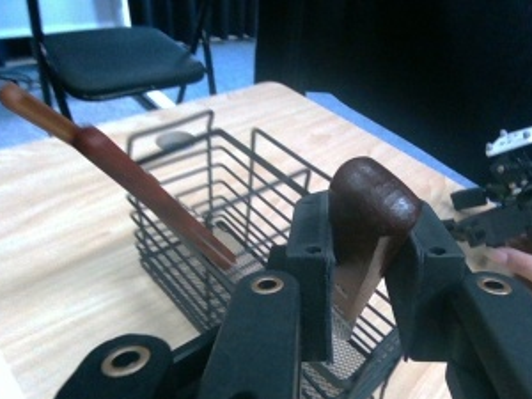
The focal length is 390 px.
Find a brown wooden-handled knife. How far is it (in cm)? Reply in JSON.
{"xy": [89, 140], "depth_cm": 12.9}
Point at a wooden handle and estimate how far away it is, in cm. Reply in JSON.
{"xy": [376, 206], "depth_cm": 8.2}
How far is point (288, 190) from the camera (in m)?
0.46
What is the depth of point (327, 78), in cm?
164.3
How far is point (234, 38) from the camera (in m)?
2.65
